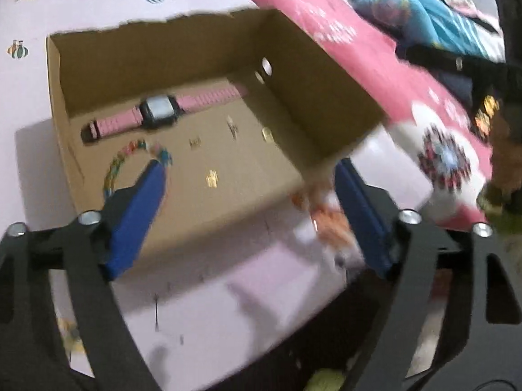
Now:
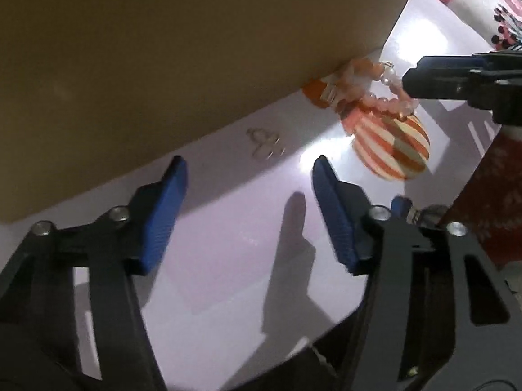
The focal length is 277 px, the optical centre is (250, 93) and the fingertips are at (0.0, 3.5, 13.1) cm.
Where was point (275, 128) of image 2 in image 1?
[273, 219]
